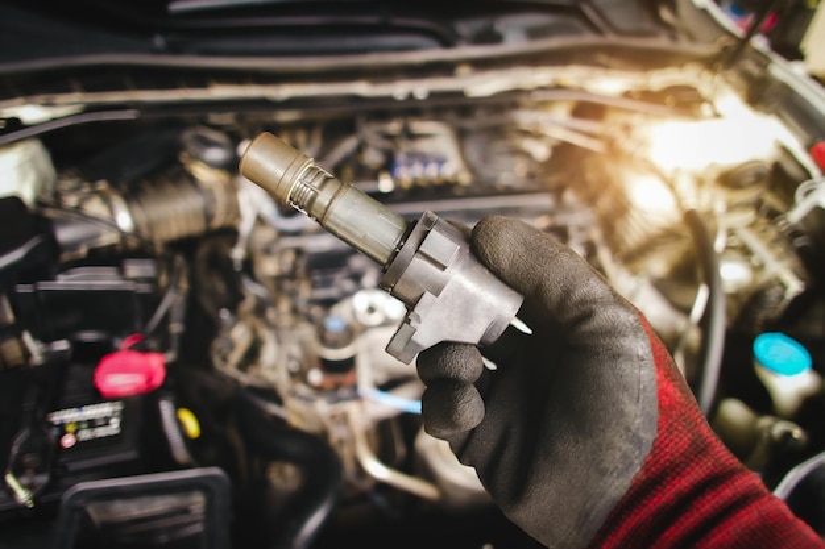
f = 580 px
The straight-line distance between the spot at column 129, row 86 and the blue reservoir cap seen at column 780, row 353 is 72.5cm.
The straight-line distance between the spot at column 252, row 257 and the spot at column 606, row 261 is 44.4cm.
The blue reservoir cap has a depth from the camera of 57.1cm.
